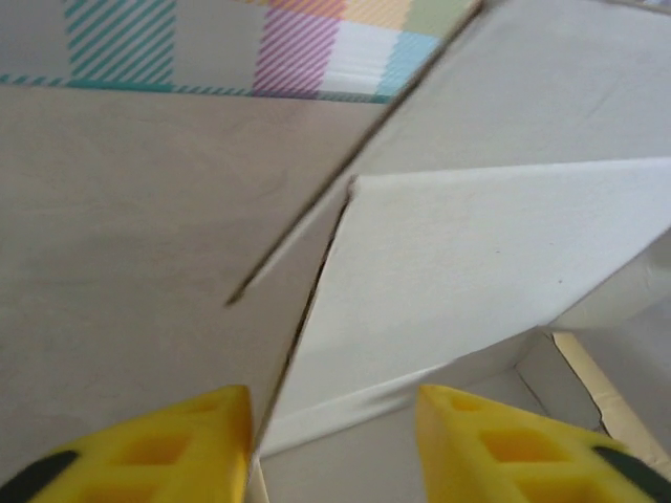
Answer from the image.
* **farthest of the surface at (160, 57) and the surface at (363, 53):** the surface at (363, 53)
* **depth reading for the surface at (63, 153):** 295 mm
* **depth at the surface at (195, 109):** 386 mm
